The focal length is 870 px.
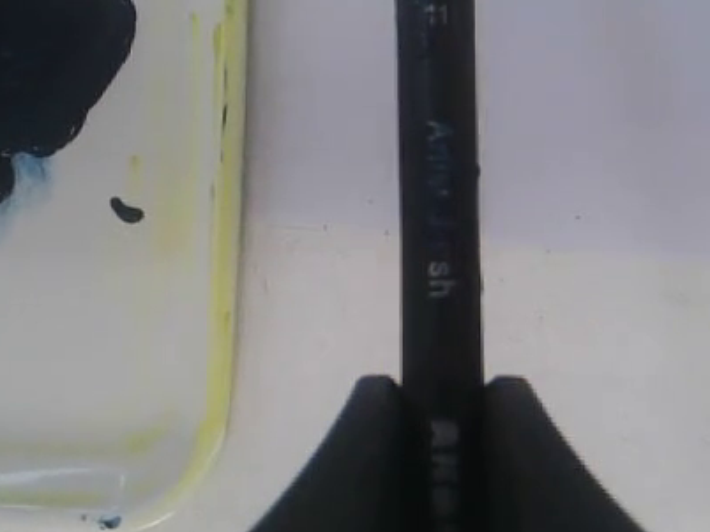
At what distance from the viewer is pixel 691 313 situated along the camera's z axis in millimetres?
234

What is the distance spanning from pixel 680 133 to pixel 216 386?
147 mm

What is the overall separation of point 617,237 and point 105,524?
159 millimetres

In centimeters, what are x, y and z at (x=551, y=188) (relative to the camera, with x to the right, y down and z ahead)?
(5.5, -2.2, 23.8)

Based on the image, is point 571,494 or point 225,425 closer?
point 571,494

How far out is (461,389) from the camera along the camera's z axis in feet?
0.353

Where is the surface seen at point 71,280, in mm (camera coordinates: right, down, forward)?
(-79, 4, 255)

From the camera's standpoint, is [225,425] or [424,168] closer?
[424,168]

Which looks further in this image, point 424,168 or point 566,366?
point 566,366

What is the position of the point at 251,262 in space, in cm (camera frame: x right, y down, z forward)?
(-2.9, -0.1, 25.0)

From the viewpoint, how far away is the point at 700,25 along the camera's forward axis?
0.760 feet

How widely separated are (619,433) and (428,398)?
0.147 meters

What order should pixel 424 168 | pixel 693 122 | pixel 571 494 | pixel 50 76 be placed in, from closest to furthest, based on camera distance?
pixel 571 494, pixel 424 168, pixel 693 122, pixel 50 76

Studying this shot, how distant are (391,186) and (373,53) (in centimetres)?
3.8

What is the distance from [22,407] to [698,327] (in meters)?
0.190

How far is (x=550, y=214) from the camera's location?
0.239m

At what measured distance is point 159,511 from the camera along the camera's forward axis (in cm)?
24.6

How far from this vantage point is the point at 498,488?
0.096 metres

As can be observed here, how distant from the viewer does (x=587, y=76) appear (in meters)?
0.236

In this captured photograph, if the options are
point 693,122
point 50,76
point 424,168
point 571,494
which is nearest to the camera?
point 571,494

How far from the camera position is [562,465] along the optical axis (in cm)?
9.2

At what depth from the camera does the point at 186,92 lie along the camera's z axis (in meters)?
0.249

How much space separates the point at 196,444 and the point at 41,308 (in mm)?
59
